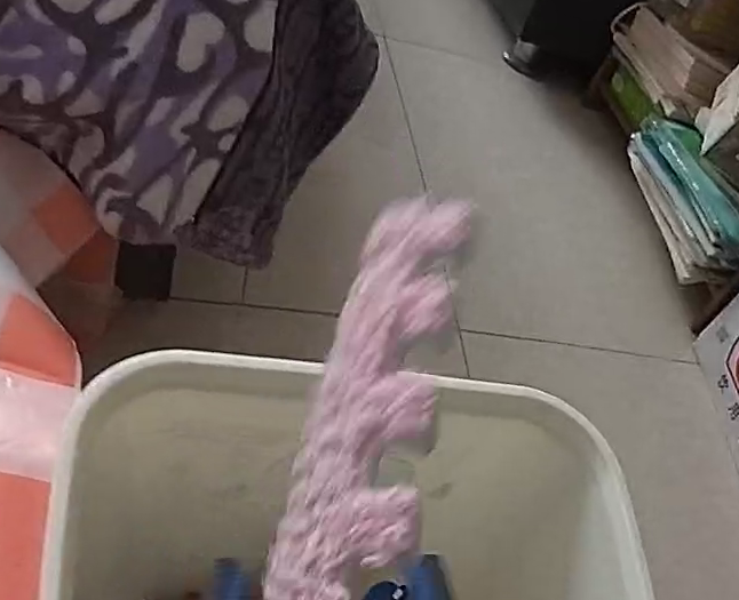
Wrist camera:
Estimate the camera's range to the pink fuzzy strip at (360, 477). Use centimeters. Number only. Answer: 12.8
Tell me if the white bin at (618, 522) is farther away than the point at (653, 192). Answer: no
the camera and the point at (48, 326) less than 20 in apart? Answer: yes
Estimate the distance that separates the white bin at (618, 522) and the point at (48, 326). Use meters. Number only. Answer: 0.258
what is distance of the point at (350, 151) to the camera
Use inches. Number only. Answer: 32.6
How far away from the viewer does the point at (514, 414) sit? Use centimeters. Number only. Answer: 29.5
